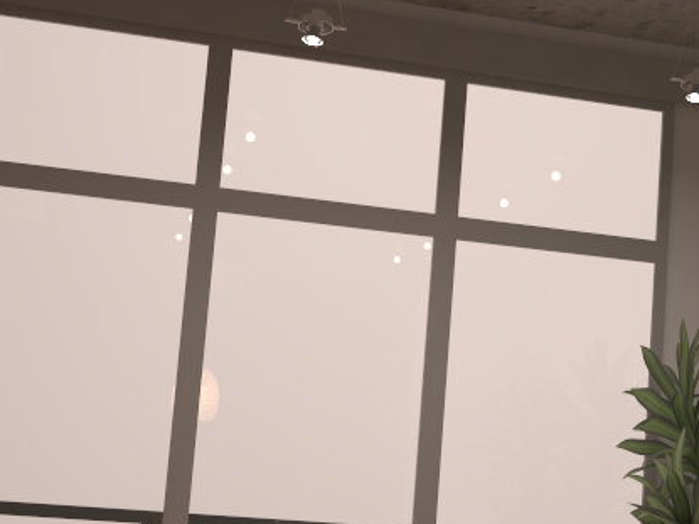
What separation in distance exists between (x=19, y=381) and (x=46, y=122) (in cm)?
104

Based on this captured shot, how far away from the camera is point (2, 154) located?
5975mm

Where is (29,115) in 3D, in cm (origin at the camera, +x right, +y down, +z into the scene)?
(-127, -58, 602)

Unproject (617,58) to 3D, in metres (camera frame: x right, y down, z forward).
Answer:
(1.19, -0.90, 6.55)

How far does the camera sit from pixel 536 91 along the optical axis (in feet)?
21.3

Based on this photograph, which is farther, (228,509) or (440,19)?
(440,19)

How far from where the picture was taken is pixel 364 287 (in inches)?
245

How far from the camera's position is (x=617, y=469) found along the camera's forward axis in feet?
20.8

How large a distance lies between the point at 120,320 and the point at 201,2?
1353 millimetres

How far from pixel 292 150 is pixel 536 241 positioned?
112 cm

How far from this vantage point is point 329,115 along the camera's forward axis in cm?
628

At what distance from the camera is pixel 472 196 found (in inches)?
251

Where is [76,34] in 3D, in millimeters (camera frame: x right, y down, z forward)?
(-1100, -920, 6100)

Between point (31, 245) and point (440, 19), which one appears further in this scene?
point (440, 19)

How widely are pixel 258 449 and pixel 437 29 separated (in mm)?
1938

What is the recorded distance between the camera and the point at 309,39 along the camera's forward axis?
18.0ft

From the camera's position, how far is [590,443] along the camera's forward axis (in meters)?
6.34

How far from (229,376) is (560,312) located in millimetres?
1452

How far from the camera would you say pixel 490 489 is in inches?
245

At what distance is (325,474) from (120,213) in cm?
135
